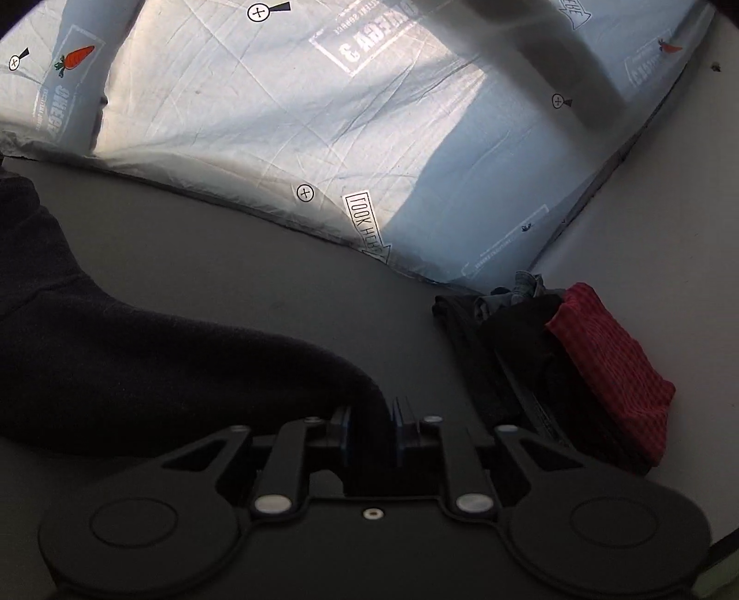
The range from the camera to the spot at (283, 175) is 48.9 cm.
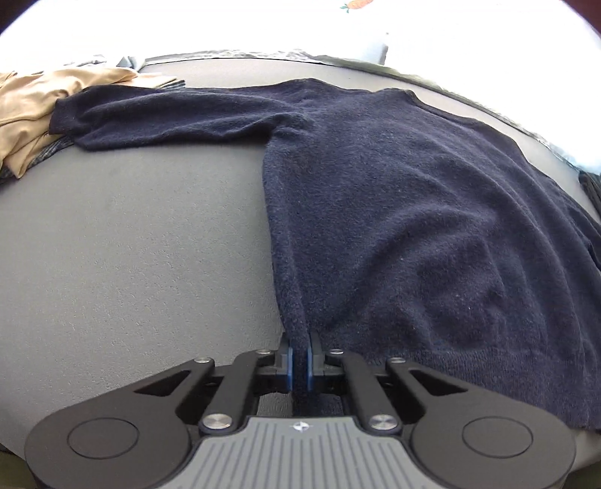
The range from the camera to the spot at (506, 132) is 45.5 cm.
